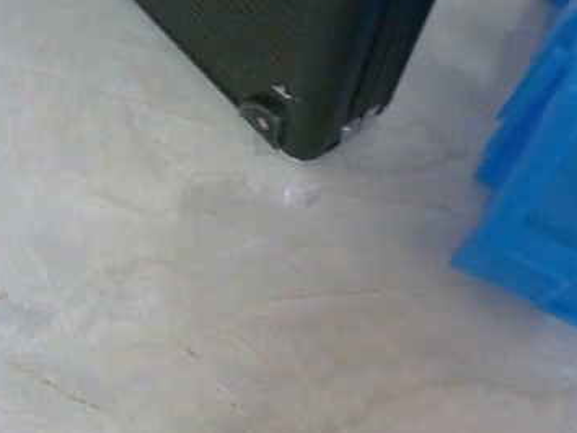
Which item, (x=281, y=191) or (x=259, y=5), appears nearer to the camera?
(x=259, y=5)

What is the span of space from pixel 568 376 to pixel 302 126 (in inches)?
6.45

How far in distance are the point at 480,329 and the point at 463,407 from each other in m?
0.037

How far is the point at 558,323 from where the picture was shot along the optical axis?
0.935 feet

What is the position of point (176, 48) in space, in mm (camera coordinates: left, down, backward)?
(53, -81, -323)

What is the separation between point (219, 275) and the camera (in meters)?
0.279

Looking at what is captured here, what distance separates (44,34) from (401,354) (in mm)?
221

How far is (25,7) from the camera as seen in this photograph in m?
0.323

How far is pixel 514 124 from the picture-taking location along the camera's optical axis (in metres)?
0.258

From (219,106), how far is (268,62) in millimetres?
72

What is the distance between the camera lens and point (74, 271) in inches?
10.79

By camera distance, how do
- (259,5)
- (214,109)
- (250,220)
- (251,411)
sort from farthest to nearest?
(214,109)
(250,220)
(251,411)
(259,5)

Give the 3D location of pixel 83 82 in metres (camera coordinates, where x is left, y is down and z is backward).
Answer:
(0.093, -0.061, -0.310)

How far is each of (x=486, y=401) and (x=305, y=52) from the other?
0.165 metres

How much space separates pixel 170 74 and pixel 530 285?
19.2 centimetres

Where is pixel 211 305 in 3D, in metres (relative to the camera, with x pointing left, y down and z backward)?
(0.032, 0.038, -0.273)

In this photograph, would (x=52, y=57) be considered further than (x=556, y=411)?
Yes

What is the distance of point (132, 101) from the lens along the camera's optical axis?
1.014 ft

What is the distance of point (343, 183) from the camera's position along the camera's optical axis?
11.94 inches

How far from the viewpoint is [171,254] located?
281mm

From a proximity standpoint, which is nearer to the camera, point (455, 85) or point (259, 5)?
point (259, 5)

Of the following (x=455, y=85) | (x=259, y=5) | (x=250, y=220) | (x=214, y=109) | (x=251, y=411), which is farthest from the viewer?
(x=455, y=85)

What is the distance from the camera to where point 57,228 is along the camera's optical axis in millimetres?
281
